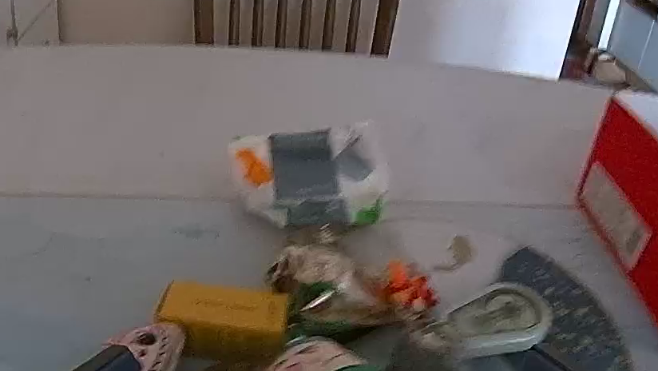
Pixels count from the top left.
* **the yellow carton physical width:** 0.041 m.
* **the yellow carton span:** 0.072 m.
